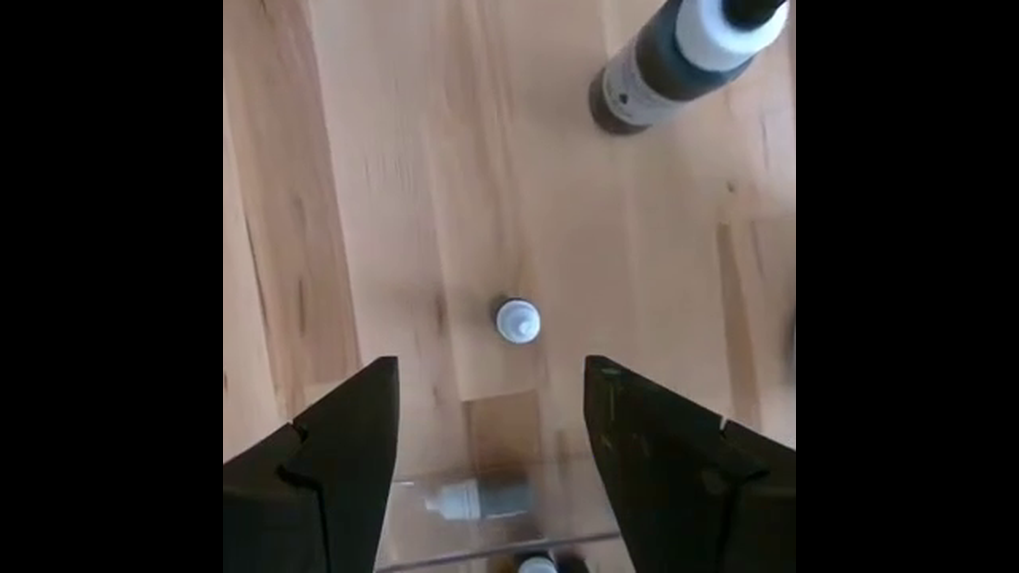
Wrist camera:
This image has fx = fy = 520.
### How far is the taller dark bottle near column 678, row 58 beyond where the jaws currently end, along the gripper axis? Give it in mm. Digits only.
85

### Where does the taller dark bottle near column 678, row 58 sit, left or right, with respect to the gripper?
right

